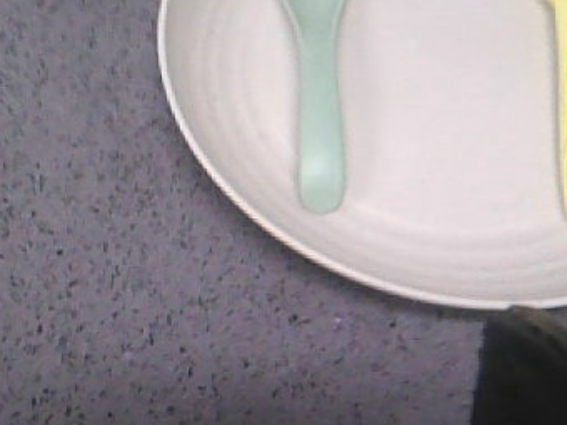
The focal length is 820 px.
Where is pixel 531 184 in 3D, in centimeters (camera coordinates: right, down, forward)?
(9.2, -1.1, 31.0)

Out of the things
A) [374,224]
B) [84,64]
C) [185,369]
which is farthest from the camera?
[84,64]

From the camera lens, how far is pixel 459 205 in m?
0.30

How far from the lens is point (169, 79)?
289 millimetres

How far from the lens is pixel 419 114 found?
12.68 inches

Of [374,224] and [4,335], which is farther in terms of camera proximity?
[374,224]

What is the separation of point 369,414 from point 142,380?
0.07 meters

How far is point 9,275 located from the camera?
285mm

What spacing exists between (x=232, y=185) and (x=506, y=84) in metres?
0.13

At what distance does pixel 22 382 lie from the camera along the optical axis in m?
0.27

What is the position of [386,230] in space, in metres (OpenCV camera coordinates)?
(0.037, 0.006, 0.298)

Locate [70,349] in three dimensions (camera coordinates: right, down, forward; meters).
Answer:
(-0.071, 0.045, 0.274)

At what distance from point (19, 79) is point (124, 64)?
42 millimetres

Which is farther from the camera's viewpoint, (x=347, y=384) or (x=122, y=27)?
(x=122, y=27)

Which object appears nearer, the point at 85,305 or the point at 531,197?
the point at 85,305

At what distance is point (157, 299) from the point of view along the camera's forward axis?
0.28 metres

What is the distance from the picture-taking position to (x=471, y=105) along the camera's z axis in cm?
32.5

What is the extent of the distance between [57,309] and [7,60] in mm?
112

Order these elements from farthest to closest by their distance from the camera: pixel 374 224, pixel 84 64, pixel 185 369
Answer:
1. pixel 84 64
2. pixel 374 224
3. pixel 185 369

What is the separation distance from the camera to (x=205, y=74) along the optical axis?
1.030ft

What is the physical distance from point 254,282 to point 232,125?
61mm

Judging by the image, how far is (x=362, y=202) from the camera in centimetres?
30.3
